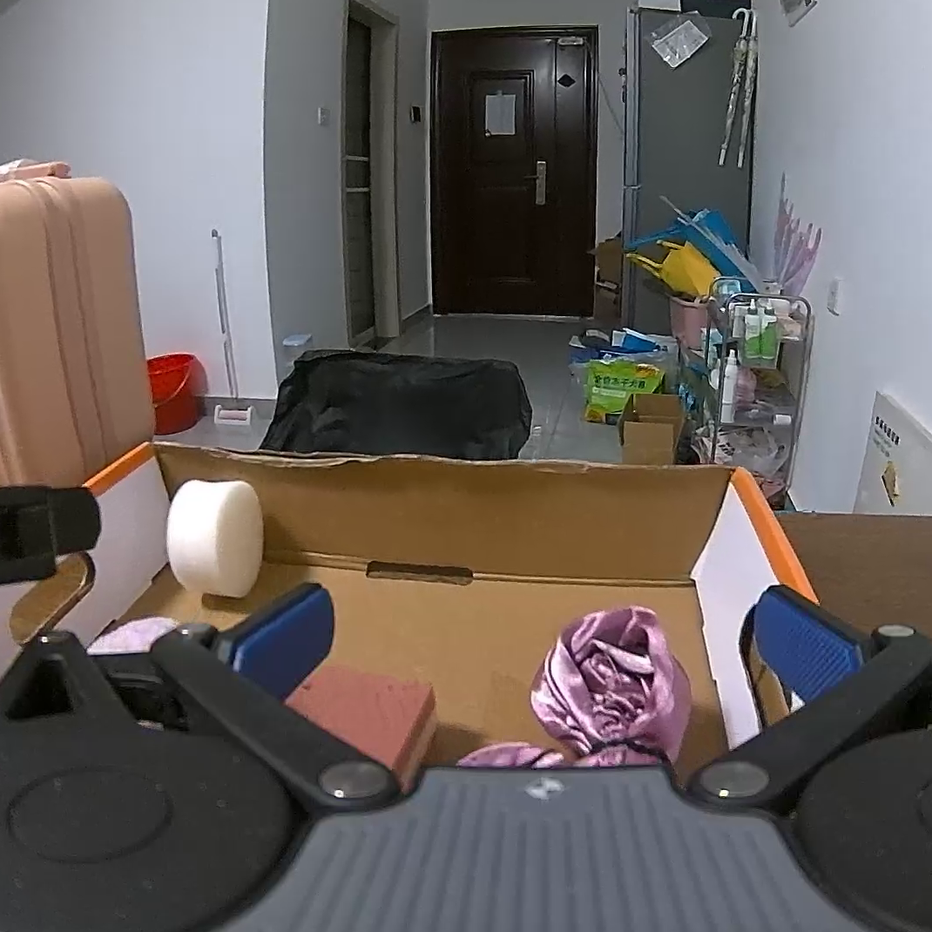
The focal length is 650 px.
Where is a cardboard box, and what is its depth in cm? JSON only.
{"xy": [654, 419], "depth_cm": 207.0}
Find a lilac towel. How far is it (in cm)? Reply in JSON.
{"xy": [611, 691], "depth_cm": 20.0}
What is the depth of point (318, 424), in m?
1.189
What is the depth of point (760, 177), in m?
2.390
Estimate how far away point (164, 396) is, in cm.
251.3
